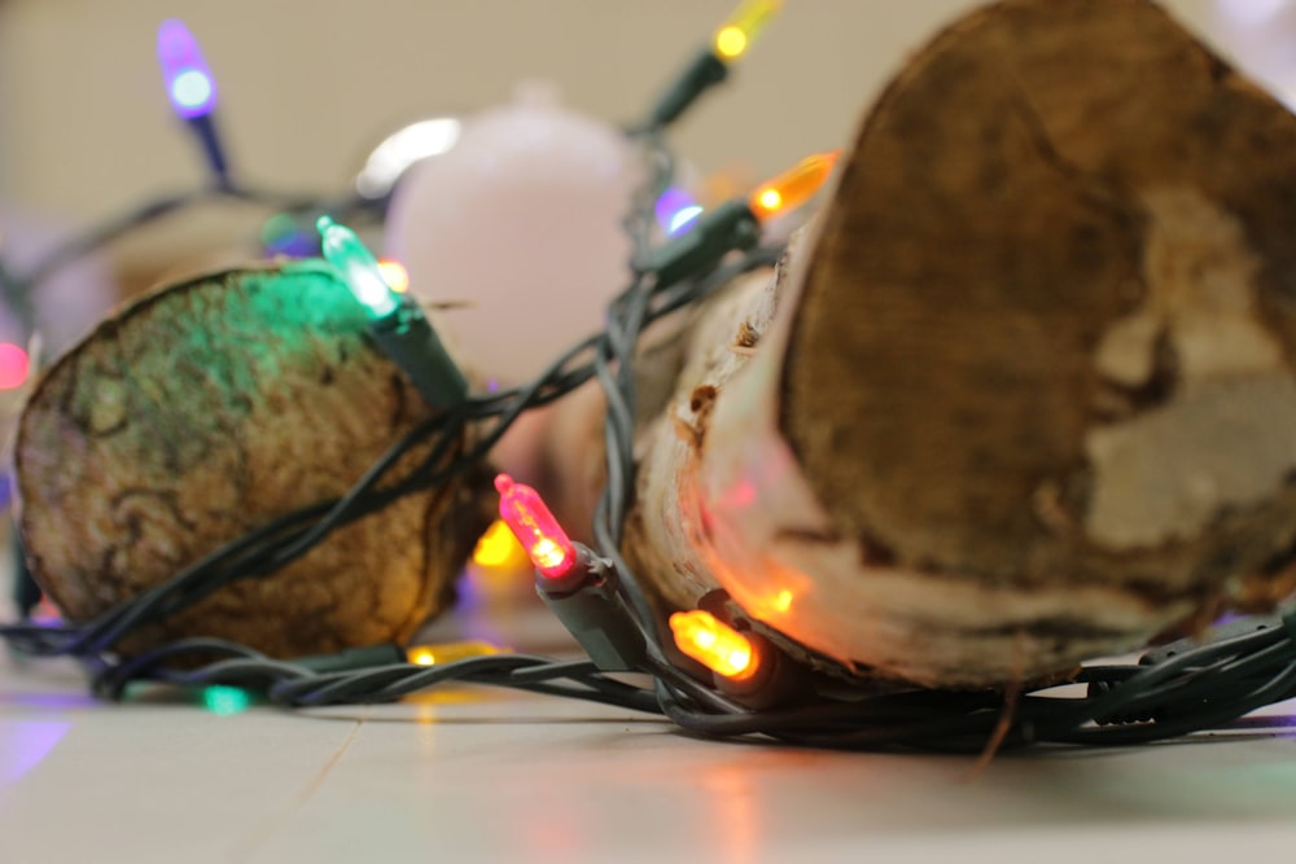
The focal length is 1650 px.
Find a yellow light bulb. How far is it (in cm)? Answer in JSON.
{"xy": [449, 652], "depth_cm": 22.5}
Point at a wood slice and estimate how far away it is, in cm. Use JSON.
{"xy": [237, 465], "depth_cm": 22.0}
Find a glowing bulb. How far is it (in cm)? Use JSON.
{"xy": [535, 527], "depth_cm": 18.5}
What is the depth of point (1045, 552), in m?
0.15
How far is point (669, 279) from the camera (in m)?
0.23
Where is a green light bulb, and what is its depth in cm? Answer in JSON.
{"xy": [357, 268], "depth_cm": 21.2}
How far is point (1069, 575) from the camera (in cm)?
15.2
